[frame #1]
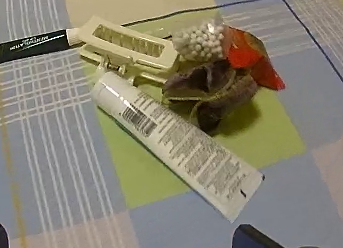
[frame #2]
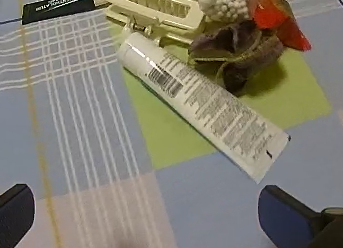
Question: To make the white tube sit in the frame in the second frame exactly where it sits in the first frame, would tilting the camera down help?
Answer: No.

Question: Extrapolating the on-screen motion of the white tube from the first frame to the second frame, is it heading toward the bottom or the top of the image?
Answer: The top.

